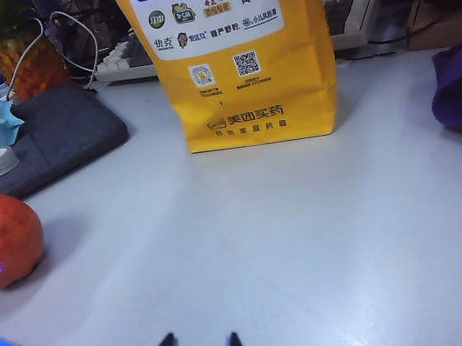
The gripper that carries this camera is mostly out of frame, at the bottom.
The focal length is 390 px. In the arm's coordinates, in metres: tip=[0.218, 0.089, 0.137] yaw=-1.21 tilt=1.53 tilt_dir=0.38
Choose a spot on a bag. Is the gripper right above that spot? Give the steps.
Bag: at (238, 48)
Spot straight below the gripper: below the image
Gap right in the image ≈ 0.001 m
Gap up in the image ≈ 0.270 m
Image right, in the arm's axes = (cos(yaw), sin(yaw)) = (cos(-1.21), sin(-1.21)) = (0.353, -0.936)
Image up, in the arm's axes = (-sin(yaw), cos(yaw)) = (0.936, 0.353)
Move = gap right * image right + gap up * image up = 0.001 * (0.353, -0.936) + 0.270 * (0.936, 0.353) = (0.253, 0.094) m
New position = tip + move = (0.218, 0.089) + (0.253, 0.094) = (0.471, 0.183) m
Distance to move = sqrt(0.253^2 + 0.094^2) = 0.270 m
Lined up (within 0.02 m)? 0.270 >= 0.02, so no
